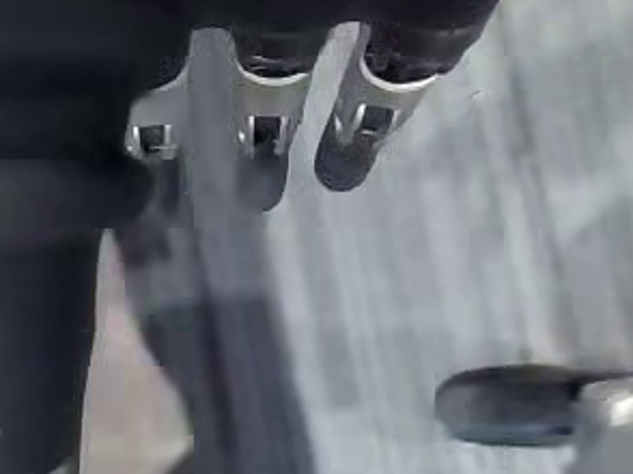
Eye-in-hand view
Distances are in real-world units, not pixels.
Checking: how far is point <311, 459> from point <339, 302>? -> ~16.0 cm
Who's farther from the camera here, point <259, 218> or point <352, 158>? -> point <259, 218>
Tell me how far into the scene point <67, 345> sits, measured from the camera. -> ~5.9 cm
What's the depth of point <311, 459> in this frame? -> ~63.3 cm
What depth does the camera see point <33, 328> at? -> ~5.4 cm
i need the depth for point <339, 302> -> ~66.9 cm
Estimate the distance between the camera and point <504, 166>. -> ~67.0 cm
